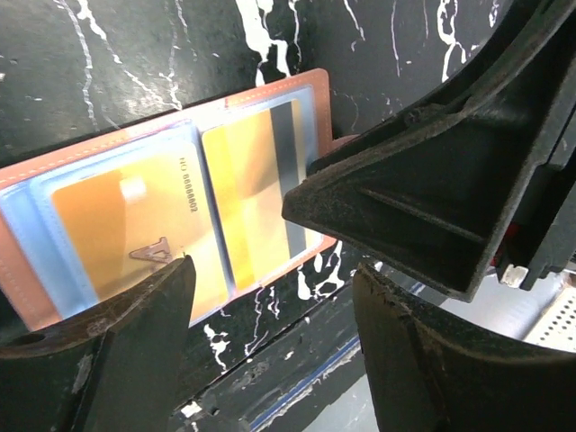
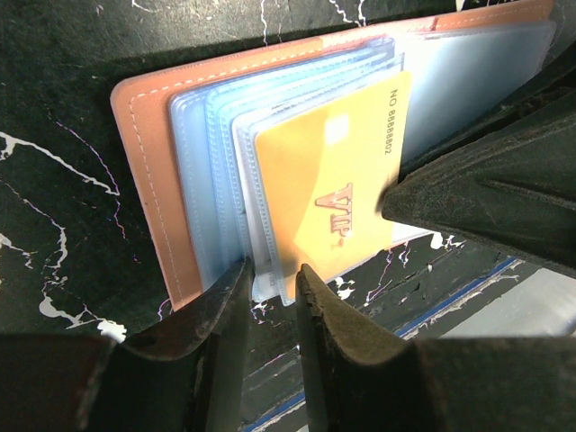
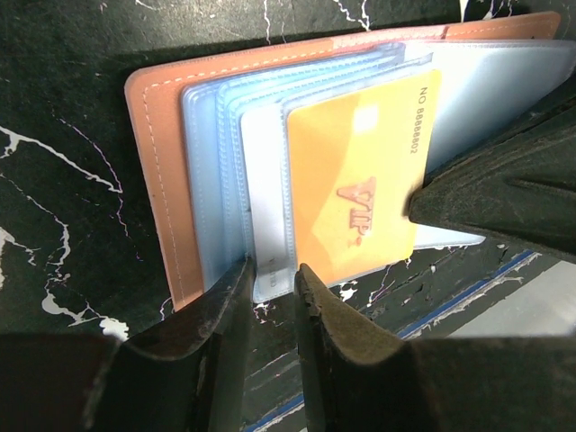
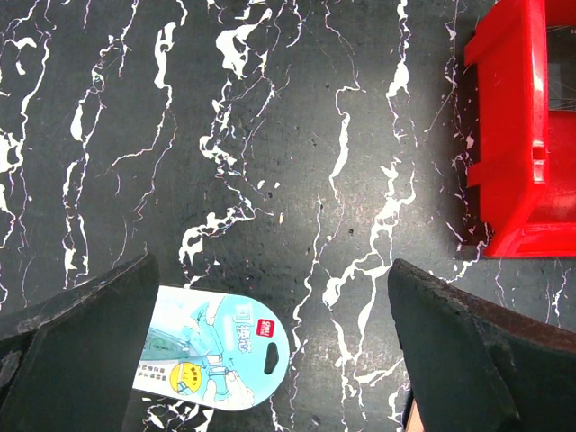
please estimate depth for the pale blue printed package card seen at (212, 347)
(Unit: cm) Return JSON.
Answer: {"result_cm": 27.2}
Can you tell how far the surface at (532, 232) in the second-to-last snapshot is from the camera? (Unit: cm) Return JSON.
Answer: {"result_cm": 14.2}
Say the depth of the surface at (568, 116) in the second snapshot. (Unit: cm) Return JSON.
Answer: {"result_cm": 11.1}
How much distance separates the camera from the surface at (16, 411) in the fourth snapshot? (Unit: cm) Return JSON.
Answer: {"result_cm": 6.8}
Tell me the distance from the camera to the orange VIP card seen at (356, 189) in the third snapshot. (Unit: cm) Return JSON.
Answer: {"result_cm": 14.1}
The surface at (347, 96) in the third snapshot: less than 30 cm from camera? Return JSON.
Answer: {"result": true}
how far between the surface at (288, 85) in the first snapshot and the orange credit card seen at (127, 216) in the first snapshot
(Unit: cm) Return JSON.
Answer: {"result_cm": 9.2}
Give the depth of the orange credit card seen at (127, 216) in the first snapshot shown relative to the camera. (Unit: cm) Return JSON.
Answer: {"result_cm": 14.4}
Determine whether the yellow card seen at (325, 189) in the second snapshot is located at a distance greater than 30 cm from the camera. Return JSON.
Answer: {"result": false}
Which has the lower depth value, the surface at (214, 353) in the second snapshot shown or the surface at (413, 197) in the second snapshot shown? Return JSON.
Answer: {"result": "surface at (214, 353) in the second snapshot shown"}
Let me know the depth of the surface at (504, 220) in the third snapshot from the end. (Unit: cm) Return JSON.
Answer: {"result_cm": 13.9}
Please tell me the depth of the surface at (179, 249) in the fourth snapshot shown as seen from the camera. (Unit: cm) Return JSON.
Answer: {"result_cm": 27.9}
